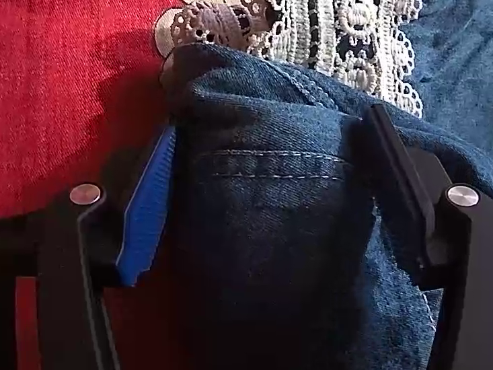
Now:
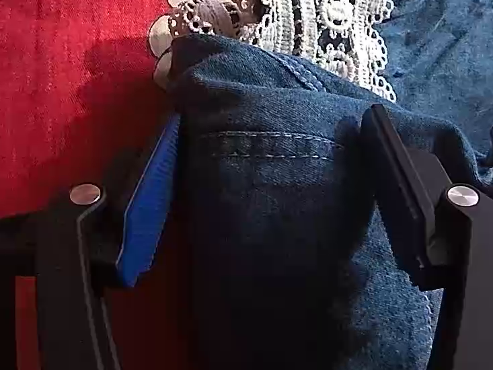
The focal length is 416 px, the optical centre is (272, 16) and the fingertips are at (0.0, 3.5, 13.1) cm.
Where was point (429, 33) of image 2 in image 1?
[458, 34]
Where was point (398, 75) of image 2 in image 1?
[425, 79]
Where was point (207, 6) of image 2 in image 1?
[213, 11]
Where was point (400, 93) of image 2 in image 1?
[427, 100]
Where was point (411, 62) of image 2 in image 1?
[439, 66]
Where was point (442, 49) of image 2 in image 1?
[470, 51]
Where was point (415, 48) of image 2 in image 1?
[444, 50]
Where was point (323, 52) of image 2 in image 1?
[342, 60]
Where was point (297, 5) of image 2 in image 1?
[314, 9]
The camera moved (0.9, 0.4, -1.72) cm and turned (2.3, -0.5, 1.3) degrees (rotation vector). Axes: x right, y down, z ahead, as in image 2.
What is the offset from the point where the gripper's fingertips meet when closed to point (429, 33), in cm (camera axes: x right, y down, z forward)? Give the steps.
In image 1: (458, 34)
Lens distortion: too large to triangulate
Depth by eye ≈ 17.9 cm
Right of the camera ≈ 7.1 cm
Down from the camera ≈ 0.7 cm
From the fingertips = (right, down, depth) - fingertips = (7.1, 0.7, 17.9) - (0.0, 3.5, 13.1) = (7.1, -2.8, 4.8) cm
Between the fingers? no
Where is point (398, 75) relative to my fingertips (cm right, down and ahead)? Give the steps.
In image 1: (425, 79)
Lens distortion: too large to triangulate
Depth by eye ≈ 16.5 cm
Right of the camera ≈ 5.2 cm
Down from the camera ≈ 2.4 cm
From the fingertips = (right, down, depth) - fingertips = (5.2, 2.4, 16.5) - (0.0, 3.5, 13.1) = (5.2, -1.1, 3.4) cm
Between the fingers? no
